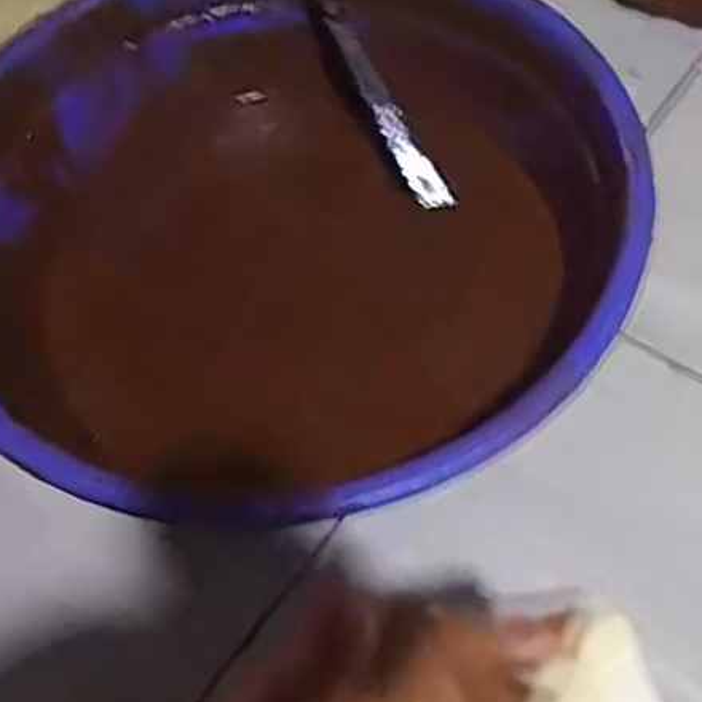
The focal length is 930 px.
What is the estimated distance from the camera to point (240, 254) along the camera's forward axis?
0.80 metres

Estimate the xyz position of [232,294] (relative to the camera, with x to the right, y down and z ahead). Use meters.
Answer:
(-0.099, -0.050, 0.812)

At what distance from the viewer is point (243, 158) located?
2.490ft

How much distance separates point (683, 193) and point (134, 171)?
1.362ft

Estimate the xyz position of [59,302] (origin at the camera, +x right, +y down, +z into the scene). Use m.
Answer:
(-0.213, -0.038, 0.723)

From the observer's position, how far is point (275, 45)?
713 millimetres

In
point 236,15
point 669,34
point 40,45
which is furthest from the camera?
point 669,34

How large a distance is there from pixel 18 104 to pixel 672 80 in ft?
1.70

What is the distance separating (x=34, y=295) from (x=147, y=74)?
18.0cm

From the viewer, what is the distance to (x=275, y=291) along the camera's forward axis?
83.0cm

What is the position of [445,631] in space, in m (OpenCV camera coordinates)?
(0.034, 0.096, 0.328)

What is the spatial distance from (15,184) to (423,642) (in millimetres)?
429

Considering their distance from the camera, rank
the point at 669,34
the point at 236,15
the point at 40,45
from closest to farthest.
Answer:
the point at 40,45
the point at 236,15
the point at 669,34

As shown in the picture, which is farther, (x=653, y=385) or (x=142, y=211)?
(x=142, y=211)

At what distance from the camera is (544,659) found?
314 millimetres

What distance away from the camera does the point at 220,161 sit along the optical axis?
2.462ft

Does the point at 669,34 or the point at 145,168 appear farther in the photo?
the point at 669,34

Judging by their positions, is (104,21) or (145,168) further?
(145,168)

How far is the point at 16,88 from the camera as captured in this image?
594 mm

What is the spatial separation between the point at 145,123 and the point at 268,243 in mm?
159

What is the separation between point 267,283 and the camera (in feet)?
2.70

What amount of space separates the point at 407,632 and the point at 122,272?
489mm

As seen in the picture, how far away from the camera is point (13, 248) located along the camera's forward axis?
67.7cm
